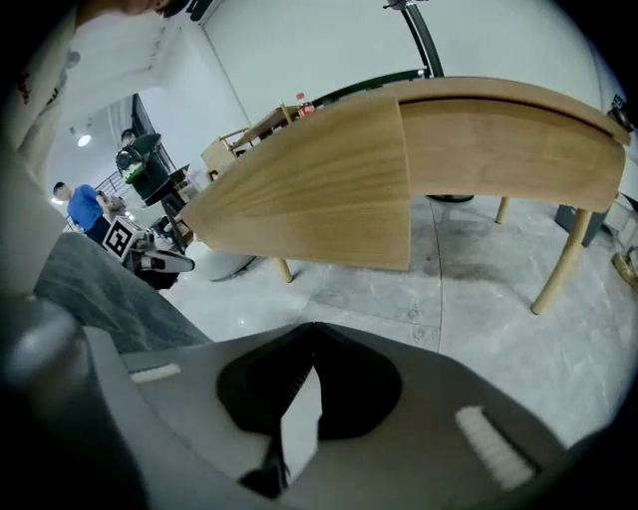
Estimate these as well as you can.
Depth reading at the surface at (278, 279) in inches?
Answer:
24.7
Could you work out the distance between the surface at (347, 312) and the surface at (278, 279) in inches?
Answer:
13.0
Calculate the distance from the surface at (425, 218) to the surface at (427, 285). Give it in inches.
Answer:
12.9
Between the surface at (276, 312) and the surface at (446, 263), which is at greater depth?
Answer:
surface at (276, 312)
